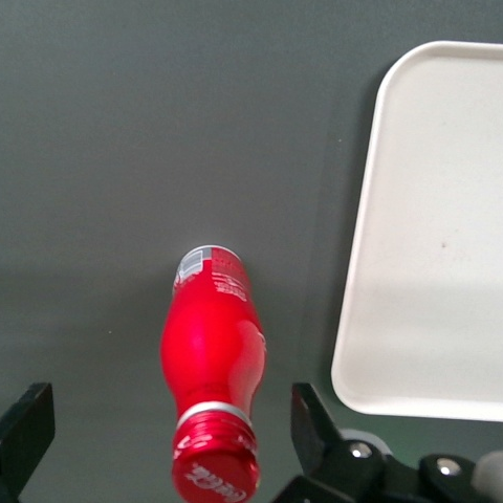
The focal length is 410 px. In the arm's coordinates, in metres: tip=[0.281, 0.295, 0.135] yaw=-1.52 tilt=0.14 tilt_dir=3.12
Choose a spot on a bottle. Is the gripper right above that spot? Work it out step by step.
Bottle: at (213, 343)
Where the gripper would land: (171, 366)
Error right in the image ≈ 0.018 m
Error up in the image ≈ 0.009 m
Image right, in the arm's axes = (cos(yaw), sin(yaw)) = (cos(-1.52), sin(-1.52)) = (0.051, -0.999)
Image up, in the arm's axes = (-sin(yaw), cos(yaw)) = (0.999, 0.051)
Move = error right · image right + error up · image up = 0.018 · (0.051, -0.999) + 0.009 · (0.999, 0.051) = (0.010, -0.018) m
Goal = tip + move = (0.281, 0.295) + (0.010, -0.018) = (0.291, 0.277) m
Distance to move = √(0.010² + (-0.018)²) = 0.021 m
Lined up (within 0.02 m)? 0.021 ≥ 0.02, so no
